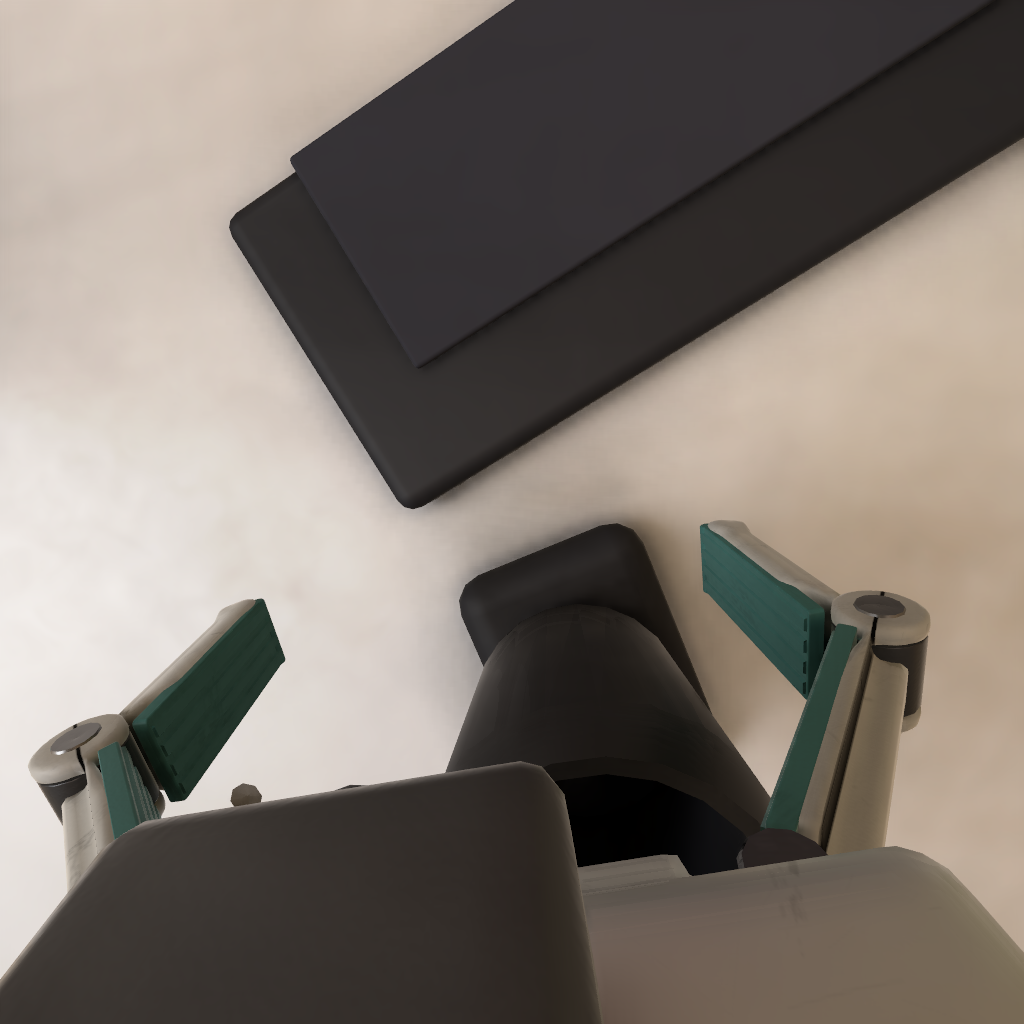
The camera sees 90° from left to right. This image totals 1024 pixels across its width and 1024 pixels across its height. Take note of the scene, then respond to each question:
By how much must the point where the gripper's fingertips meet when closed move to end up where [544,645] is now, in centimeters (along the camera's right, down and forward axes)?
(2.0, 1.8, 0.2)

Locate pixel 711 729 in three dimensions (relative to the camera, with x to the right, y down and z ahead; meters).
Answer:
(0.051, 0.056, 0.129)

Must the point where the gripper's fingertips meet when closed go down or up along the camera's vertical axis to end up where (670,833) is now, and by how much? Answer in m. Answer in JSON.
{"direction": "down", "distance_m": 0.086}

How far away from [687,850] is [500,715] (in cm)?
8.8

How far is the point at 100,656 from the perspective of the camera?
26.0 centimetres

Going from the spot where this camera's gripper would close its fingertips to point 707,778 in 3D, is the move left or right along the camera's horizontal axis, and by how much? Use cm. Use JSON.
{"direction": "right", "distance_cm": 5.1}

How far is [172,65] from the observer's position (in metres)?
0.23

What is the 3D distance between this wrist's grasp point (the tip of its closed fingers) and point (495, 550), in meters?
0.08

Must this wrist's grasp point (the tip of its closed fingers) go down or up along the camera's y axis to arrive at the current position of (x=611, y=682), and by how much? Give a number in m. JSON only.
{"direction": "down", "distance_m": 0.019}

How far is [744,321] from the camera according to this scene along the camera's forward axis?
23.3cm

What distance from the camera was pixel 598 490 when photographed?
0.796 ft

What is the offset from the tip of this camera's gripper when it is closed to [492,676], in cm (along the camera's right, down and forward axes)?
(0.2, 3.0, 0.6)

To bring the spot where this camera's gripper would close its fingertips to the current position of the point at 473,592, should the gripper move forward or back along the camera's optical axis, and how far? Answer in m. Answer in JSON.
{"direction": "forward", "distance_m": 0.054}

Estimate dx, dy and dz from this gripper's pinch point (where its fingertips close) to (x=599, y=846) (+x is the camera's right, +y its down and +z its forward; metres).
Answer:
(0.041, 0.098, 0.019)

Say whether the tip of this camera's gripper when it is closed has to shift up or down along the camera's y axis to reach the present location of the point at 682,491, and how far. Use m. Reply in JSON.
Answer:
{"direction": "up", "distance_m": 0.037}

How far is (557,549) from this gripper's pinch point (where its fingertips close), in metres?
0.06

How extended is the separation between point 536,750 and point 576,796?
11.2cm

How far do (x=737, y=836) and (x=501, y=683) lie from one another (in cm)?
7.6

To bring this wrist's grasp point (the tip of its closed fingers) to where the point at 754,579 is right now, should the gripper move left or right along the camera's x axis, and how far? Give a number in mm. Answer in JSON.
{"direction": "right", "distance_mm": 71}

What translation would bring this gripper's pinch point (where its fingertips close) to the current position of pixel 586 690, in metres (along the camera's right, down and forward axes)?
(0.028, 0.019, -0.039)
